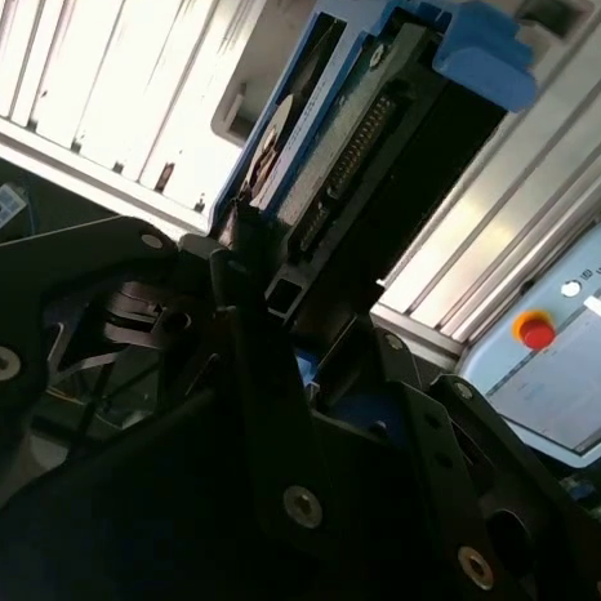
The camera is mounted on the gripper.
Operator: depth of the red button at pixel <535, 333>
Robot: 47.6 centimeters
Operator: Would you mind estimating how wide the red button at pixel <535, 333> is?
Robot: 2.9 centimeters
